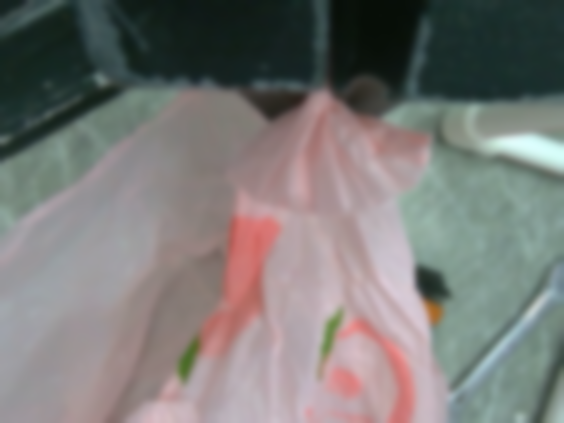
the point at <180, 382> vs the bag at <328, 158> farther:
The point at <180, 382>
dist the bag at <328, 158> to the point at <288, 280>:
7 centimeters
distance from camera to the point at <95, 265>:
21 centimeters
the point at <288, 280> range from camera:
15 centimeters
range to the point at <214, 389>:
16 centimeters
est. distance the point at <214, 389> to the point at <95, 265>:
10 centimeters
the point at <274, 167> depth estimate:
10 centimeters
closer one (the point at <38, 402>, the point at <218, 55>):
The point at <218, 55>
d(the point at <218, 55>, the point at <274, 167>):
7 centimeters
